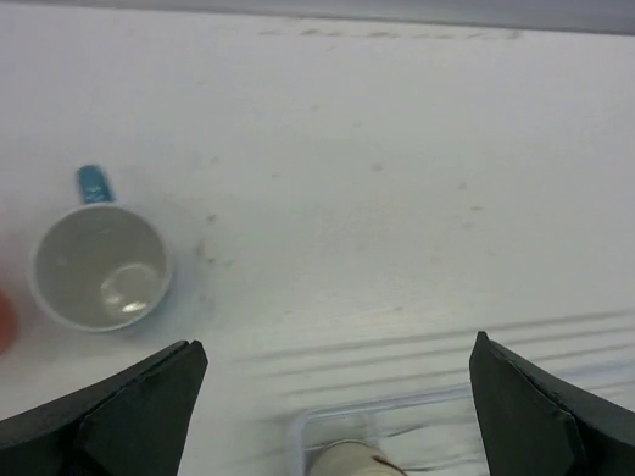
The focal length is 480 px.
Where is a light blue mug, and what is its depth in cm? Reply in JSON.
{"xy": [101, 266], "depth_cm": 35.5}
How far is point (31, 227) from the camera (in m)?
0.379
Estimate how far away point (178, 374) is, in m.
0.133
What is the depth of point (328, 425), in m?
0.408
